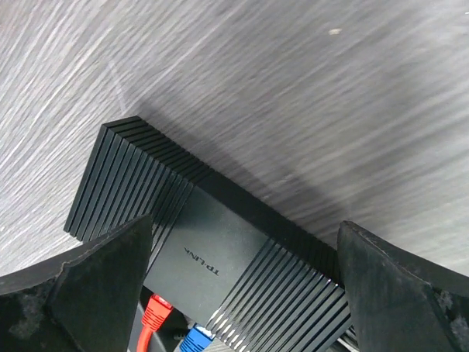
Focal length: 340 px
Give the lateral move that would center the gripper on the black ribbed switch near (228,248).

Left: 5 mm.

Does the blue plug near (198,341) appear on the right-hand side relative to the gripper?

No.

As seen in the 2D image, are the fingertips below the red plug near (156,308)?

No.

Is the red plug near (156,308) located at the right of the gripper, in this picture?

No.

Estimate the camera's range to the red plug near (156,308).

176 mm.

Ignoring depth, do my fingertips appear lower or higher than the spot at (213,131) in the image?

Lower.

